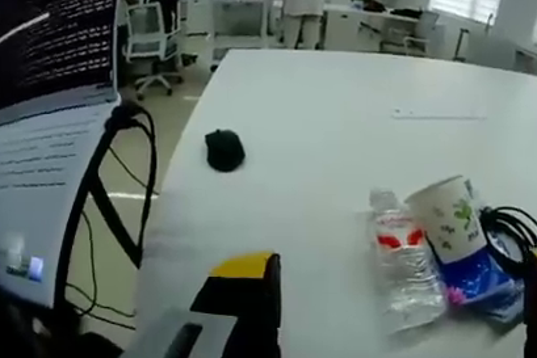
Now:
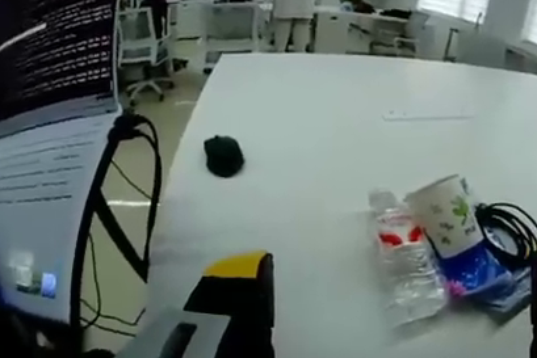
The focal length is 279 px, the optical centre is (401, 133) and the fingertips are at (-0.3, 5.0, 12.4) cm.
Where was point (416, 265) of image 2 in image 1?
[414, 270]
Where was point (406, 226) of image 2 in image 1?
[406, 228]
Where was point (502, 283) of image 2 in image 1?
[504, 292]
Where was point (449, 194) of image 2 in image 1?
[452, 196]
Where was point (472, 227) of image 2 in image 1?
[475, 232]
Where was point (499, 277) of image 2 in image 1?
[501, 285]
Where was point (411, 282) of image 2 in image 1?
[408, 287]
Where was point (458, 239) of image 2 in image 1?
[460, 244]
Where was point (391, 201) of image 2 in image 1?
[392, 202]
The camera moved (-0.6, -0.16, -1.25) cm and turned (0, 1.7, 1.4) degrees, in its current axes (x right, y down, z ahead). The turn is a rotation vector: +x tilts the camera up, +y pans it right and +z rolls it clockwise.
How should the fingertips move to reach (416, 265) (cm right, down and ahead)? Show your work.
Same point in image 1: (414, 270)
Lens distortion: too large to triangulate
Depth ≈ 26.8 cm
Right of the camera ≈ 1.6 cm
Down from the camera ≈ 13.8 cm
From the fingertips = (right, down, depth) - fingertips = (1.6, 13.8, 26.8) - (-0.3, 5.0, 12.4) = (1.9, 8.8, 14.4) cm
Between the fingers? no
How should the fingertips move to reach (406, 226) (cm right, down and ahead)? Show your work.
Same point in image 1: (406, 228)
Lens distortion: small
With the camera's turn undone = (406, 228) rotated by (0, -1.7, -1.4) degrees = (400, 228)
Parallax in x = 400 - 406 = -6 px, too small to triangulate
Depth ≈ 28.5 cm
Right of the camera ≈ 0.6 cm
Down from the camera ≈ 9.9 cm
From the fingertips = (right, down, depth) - fingertips = (0.6, 9.9, 28.5) - (-0.3, 5.0, 12.4) = (0.9, 4.9, 16.1) cm
Between the fingers? no
